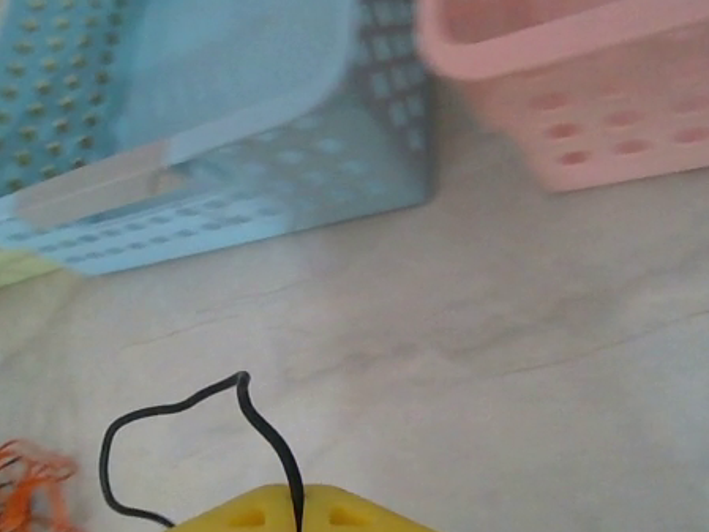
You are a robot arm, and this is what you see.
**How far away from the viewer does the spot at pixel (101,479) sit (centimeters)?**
26.1 centimeters

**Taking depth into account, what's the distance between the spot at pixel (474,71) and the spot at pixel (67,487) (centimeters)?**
25.1 centimeters

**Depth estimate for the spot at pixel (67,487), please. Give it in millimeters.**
271 millimeters

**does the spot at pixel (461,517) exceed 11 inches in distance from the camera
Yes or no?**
No

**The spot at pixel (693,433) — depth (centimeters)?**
16.9 centimeters

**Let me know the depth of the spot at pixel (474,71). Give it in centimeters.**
14.3 centimeters

